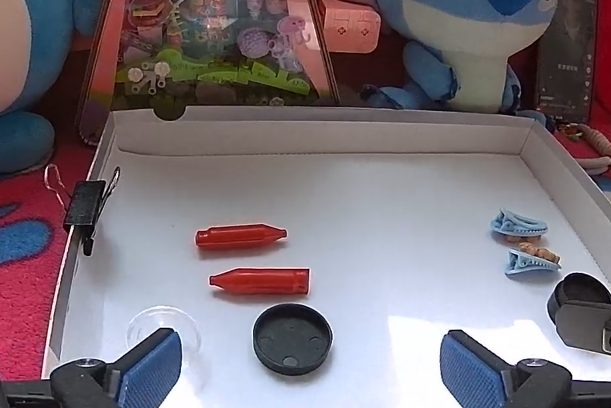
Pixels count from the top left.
**Question:** Is the white tray nearer to the camera than the black binder clip, or the other way round? Format: JSON
**Answer:** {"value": "black binder clip"}

**Question:** Can you tell how far the black round cap is from the camera (cm)? Format: JSON
**Answer:** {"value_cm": 21.1}

**Question:** Confirm or deny: the black round cap is wider than 2 cm. Format: JSON
**Answer:** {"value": true}

